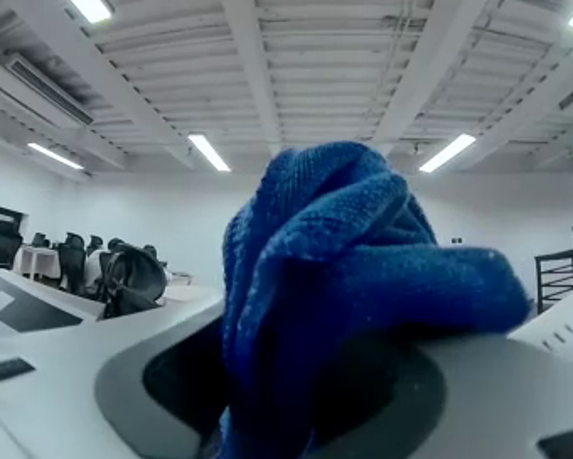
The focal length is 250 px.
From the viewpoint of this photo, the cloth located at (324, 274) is 78 mm away.
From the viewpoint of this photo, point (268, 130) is 2893 mm away.
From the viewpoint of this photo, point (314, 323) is 83 mm away.
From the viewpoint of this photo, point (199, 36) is 1674 mm away.
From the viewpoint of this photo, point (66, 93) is 2222 mm away.
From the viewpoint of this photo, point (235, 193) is 3906 mm away.
